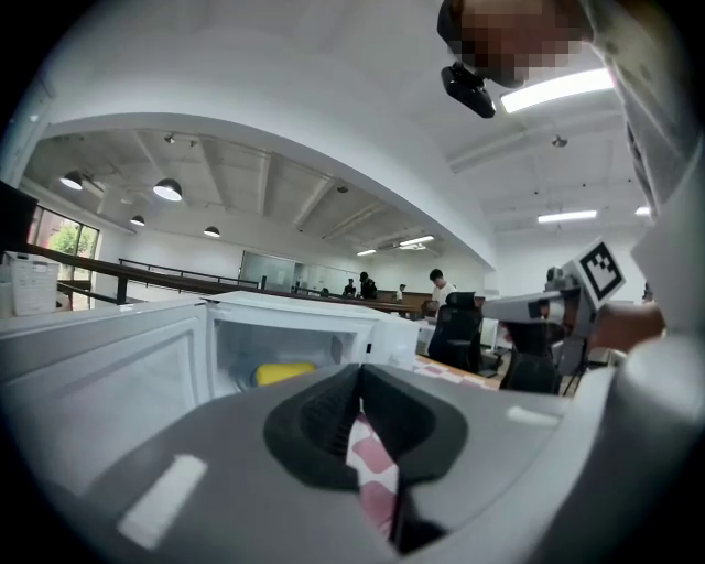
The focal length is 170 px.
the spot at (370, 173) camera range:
144 centimeters
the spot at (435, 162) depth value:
208 centimeters
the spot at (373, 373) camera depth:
9 centimeters
